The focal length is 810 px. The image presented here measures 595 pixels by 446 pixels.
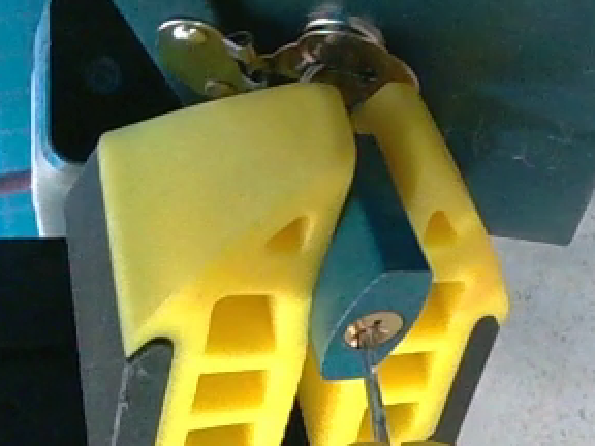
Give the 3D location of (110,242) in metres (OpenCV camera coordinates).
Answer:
(-0.024, 0.002, 0.109)

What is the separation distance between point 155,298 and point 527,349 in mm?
290

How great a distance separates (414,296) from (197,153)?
0.03 meters

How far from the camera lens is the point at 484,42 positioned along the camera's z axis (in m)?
0.11

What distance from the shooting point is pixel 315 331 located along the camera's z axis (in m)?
0.11

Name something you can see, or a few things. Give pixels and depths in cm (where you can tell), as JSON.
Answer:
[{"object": "key", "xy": [377, 401]}, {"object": "padlock", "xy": [370, 281], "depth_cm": 9.6}]

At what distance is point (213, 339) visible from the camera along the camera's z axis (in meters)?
0.11

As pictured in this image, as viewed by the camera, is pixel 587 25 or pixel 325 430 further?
pixel 325 430

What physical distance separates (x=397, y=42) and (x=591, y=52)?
1.03 inches

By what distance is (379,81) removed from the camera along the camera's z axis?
11.0 centimetres

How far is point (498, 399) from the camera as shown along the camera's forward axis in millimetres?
422

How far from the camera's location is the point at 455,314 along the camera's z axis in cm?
11.7

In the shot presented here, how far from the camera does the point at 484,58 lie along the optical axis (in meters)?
0.11

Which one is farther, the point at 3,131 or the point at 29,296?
the point at 3,131

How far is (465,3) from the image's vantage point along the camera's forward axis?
98 millimetres

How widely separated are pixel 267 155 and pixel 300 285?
0.02 metres

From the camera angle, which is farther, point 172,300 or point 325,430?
point 325,430

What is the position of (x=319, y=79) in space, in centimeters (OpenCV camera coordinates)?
(0.3, -1.9, 10.9)
